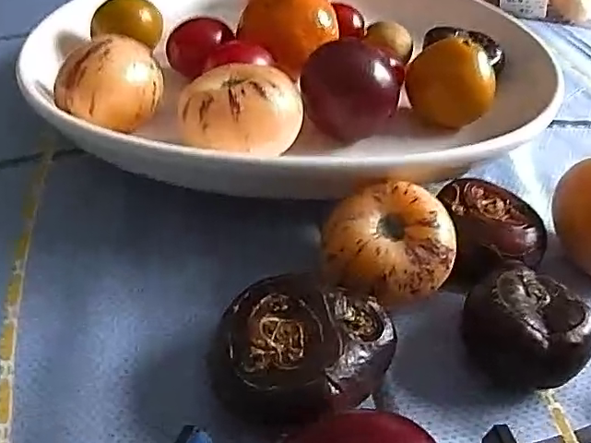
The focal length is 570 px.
**Given a 0.09 m finger opening, is the dark purple fruit at (527, 332) too wide?
A: Yes B: No**
B: No

**Going by the image alone, is the dark purple fruit at (527, 332) on the right or the left of the white plate at (317, 165)?
A: left B: right**
B: right

**If the white plate at (317, 165) is your reference, is the dark purple fruit at (527, 332) up or down in this image?
A: up B: down**
B: down

